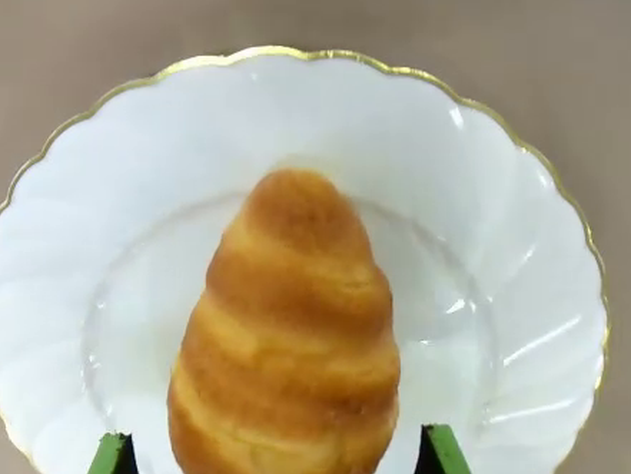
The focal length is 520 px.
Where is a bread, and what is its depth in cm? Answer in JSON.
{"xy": [284, 352], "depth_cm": 12.2}
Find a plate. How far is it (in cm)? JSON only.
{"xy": [53, 277], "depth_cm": 15.6}
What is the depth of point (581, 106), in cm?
12.2
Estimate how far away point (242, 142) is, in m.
0.13
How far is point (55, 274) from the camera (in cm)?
15.5
